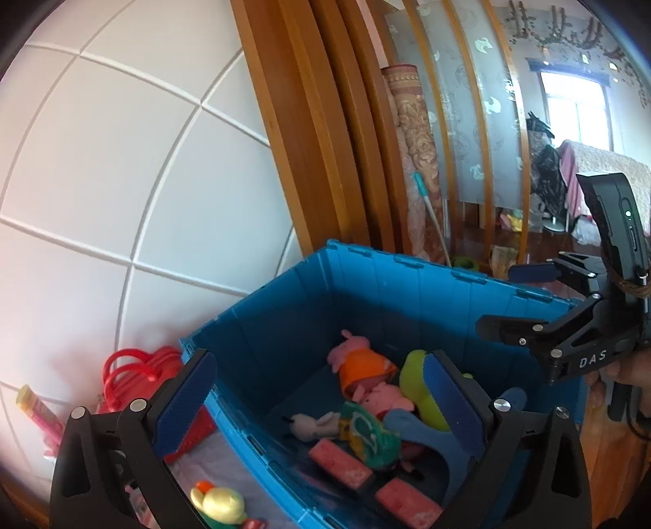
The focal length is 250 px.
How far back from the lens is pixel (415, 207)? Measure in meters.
Roughly 0.961 meters.

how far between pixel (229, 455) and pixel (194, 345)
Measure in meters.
Roughly 0.314 meters.

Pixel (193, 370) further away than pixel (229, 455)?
No.

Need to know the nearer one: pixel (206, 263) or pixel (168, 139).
Pixel (168, 139).

